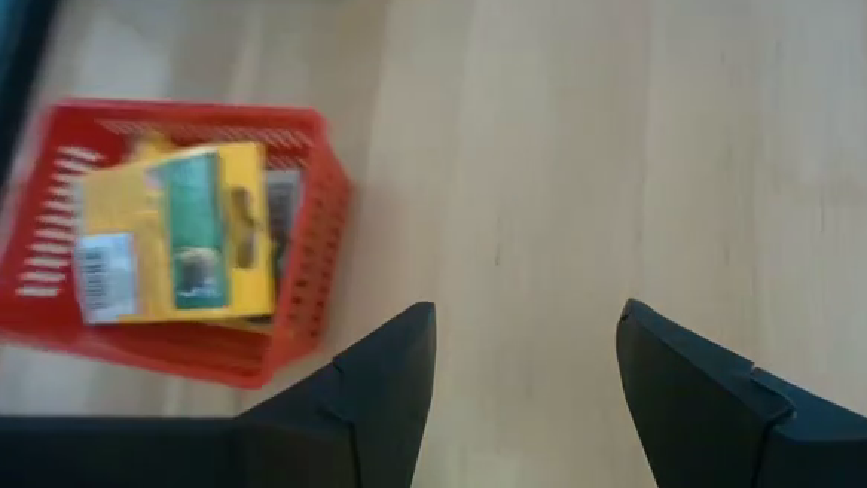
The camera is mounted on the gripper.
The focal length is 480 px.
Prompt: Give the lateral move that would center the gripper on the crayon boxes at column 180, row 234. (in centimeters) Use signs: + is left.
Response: 14

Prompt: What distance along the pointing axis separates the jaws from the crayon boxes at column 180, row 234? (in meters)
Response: 0.09

